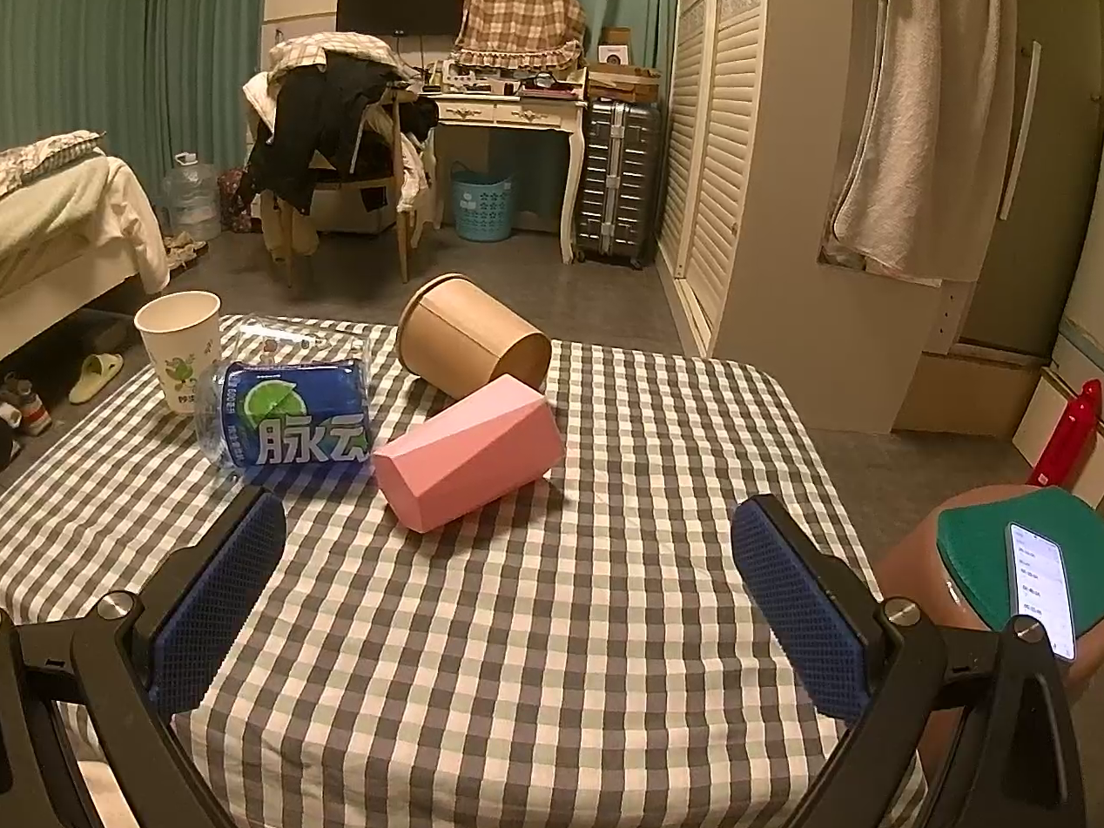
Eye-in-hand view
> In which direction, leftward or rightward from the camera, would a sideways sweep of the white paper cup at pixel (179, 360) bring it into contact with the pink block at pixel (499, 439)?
rightward
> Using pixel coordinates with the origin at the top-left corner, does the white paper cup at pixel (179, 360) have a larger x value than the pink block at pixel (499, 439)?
no
